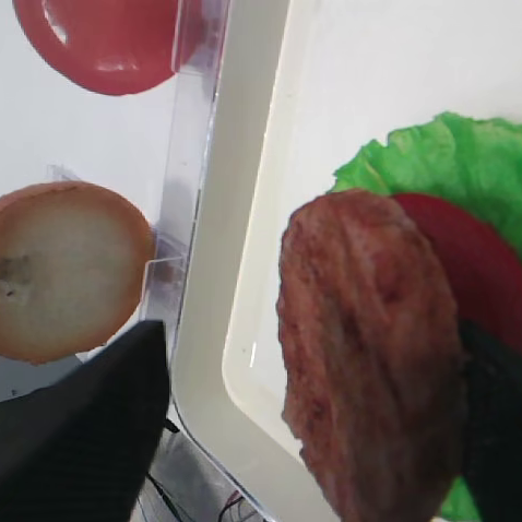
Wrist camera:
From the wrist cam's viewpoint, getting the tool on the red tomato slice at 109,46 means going up.
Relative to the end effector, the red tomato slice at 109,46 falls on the left.
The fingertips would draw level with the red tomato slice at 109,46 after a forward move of 0.13 m.
